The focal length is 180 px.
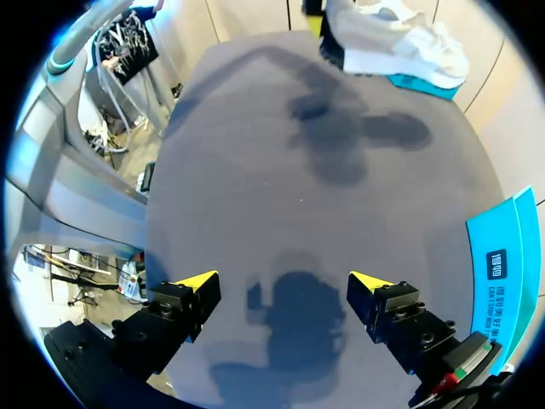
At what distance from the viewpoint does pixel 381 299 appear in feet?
0.218

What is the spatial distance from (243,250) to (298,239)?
0.269ft

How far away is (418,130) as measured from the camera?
29.8cm

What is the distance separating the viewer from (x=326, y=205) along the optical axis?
0.861 feet

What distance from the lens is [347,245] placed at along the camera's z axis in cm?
24.2

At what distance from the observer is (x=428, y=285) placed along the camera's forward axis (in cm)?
20.6

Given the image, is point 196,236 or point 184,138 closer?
point 196,236

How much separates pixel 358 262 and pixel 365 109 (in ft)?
1.043

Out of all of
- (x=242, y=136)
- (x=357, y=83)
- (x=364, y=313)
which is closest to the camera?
(x=364, y=313)

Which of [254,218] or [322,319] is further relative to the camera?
[254,218]

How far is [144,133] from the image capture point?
1.505 m

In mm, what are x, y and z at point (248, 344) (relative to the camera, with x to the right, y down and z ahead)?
(-54, 200, 207)

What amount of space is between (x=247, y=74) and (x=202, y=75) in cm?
19.2

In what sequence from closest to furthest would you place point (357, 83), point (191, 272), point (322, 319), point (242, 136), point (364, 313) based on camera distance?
point (364, 313), point (322, 319), point (191, 272), point (242, 136), point (357, 83)

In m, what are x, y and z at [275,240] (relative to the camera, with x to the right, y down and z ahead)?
(-0.013, 0.044, 0.253)

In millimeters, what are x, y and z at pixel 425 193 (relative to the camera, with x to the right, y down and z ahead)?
(258, -29, 253)

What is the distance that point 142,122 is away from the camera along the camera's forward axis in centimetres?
155.8

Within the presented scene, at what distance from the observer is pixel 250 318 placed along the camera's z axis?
0.220 m

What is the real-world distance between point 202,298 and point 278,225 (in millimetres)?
183

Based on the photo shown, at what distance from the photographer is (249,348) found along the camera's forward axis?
20.4 cm

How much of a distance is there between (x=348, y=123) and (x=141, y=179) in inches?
45.14

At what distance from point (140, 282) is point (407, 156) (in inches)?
47.53

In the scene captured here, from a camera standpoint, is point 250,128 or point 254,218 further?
point 250,128
